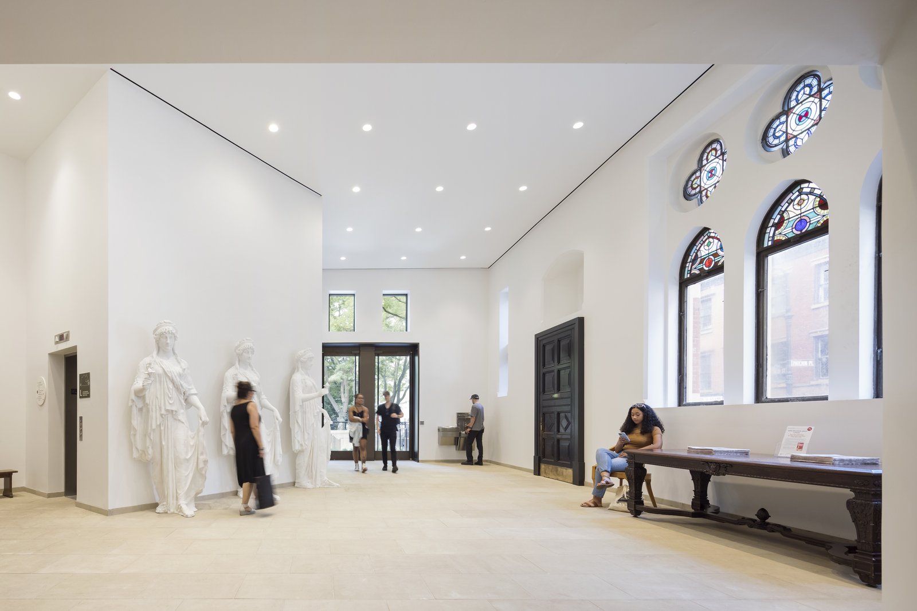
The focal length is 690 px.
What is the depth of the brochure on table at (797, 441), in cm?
532.0
